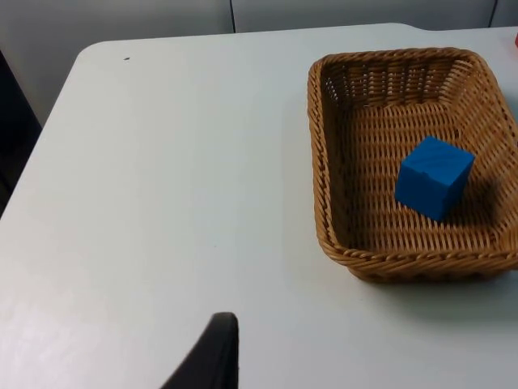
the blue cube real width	6.7 cm
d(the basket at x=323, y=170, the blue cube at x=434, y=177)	10.1 cm
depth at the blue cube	45.9 cm
